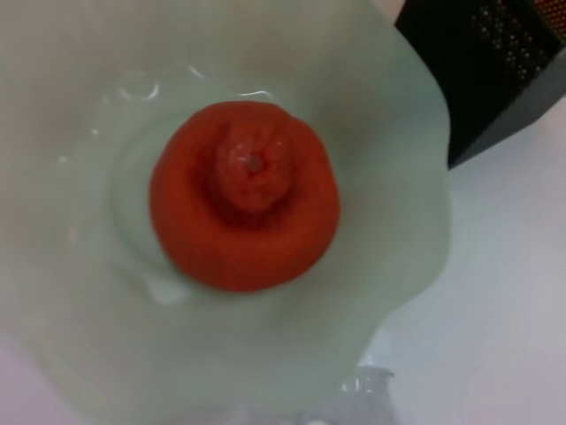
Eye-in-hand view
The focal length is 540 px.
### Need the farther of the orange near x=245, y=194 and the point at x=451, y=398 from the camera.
the point at x=451, y=398

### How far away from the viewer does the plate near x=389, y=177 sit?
approx. 250 mm

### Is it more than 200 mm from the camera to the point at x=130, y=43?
yep

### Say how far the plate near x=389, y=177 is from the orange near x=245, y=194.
approx. 75 mm

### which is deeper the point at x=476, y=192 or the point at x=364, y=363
the point at x=476, y=192

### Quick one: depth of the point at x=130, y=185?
approx. 268 mm

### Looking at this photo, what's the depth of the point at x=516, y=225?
approx. 289 mm

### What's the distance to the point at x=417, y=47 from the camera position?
approx. 258 mm

